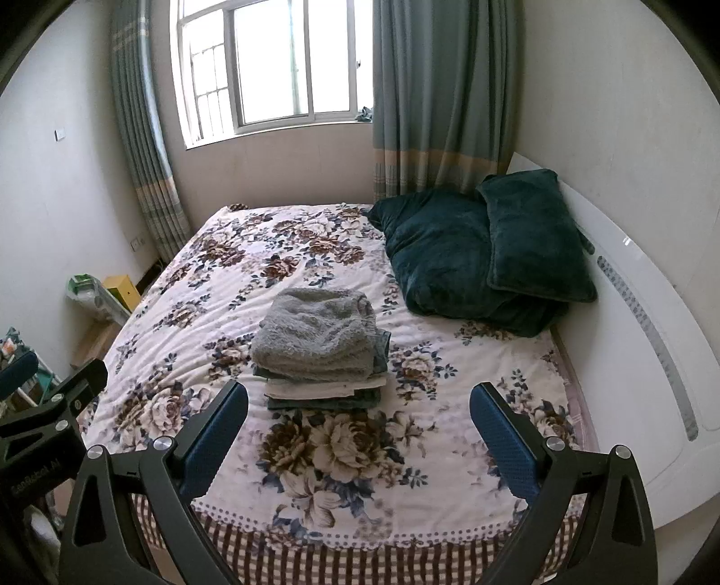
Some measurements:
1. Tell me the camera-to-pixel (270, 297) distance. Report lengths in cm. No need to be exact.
100
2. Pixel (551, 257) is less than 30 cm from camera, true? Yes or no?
No.
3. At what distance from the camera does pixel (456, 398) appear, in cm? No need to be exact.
70
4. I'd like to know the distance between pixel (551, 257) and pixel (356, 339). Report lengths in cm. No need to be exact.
68
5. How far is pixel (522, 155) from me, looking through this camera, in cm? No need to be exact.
120
